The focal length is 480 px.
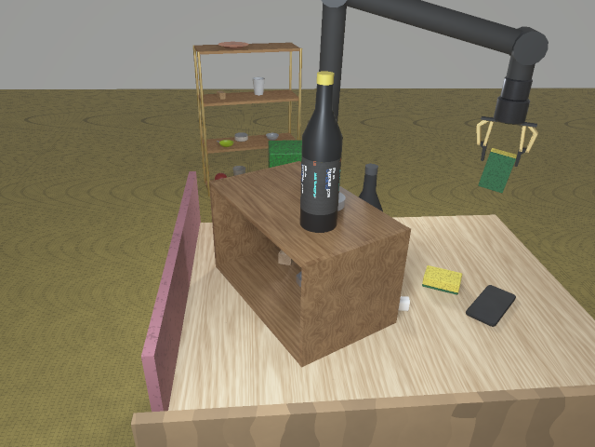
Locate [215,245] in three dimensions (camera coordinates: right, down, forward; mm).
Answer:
(-211, 56, 1233)

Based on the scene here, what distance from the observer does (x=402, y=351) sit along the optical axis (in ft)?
3.333

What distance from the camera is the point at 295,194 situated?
1103mm

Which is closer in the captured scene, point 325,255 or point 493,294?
point 325,255

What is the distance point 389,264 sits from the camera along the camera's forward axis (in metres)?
0.985

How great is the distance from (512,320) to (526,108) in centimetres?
49.2

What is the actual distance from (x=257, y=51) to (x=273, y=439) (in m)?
2.371

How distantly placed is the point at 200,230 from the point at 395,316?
25.61 inches

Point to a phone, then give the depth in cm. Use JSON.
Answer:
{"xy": [491, 305], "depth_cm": 114.2}

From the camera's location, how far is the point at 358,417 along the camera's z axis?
73.0cm

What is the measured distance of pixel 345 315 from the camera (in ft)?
3.204

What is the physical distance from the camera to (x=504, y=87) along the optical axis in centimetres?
111.3

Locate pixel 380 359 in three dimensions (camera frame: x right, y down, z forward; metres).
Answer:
(0.172, 0.282, 0.994)

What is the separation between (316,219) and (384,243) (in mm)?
142

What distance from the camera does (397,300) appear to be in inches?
41.65

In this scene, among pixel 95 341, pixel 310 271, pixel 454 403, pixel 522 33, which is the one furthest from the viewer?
pixel 95 341

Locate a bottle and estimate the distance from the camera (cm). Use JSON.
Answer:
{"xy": [321, 162], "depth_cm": 87.9}

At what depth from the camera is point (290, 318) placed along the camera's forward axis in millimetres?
1087

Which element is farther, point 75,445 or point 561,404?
point 75,445

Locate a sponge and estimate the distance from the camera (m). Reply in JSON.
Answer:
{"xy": [497, 170], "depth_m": 1.201}
